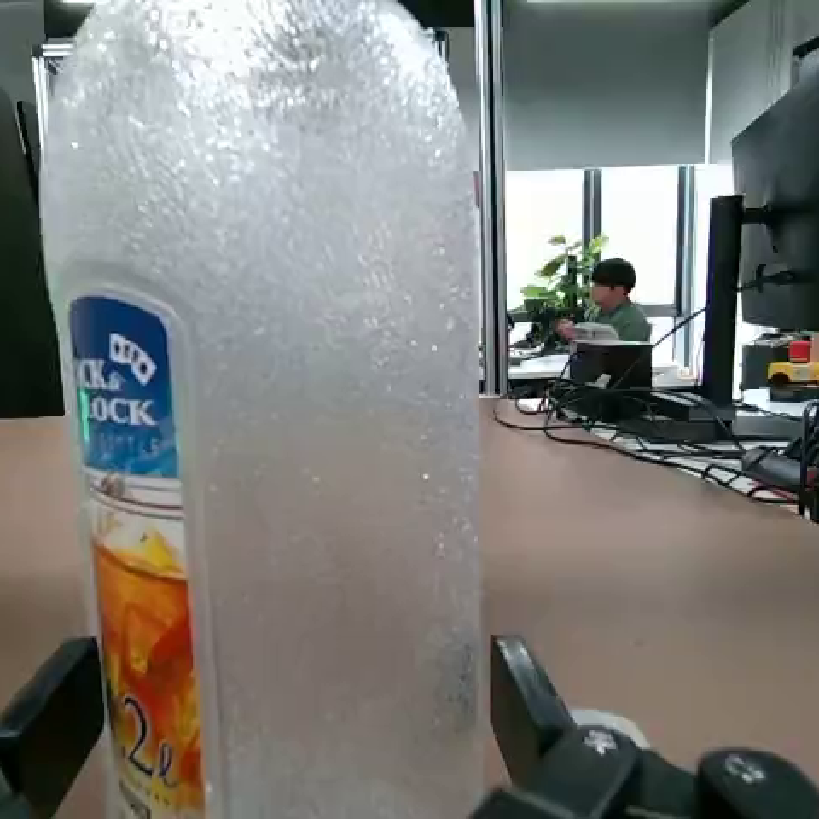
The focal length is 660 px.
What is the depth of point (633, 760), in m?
0.094
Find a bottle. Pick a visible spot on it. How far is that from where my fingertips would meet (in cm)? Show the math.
Where the fingertips would meet: pixel (302, 644), depth ~ 15.6 cm
Bottle: pixel (261, 239), depth ~ 10.7 cm
Forward = object depth - fingertip depth = 10.7 - 15.6 = -4.9 cm
Right of the fingertips ~ -0.4 cm
Down from the fingertips ~ -8.3 cm
Straight-line distance = sqrt(forward**2 + right**2 + down**2) = sqrt((-4.9)**2 + (-0.4)**2 + (-8.3)**2) = 9.6 cm
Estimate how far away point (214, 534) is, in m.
0.113
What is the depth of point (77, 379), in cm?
12.1
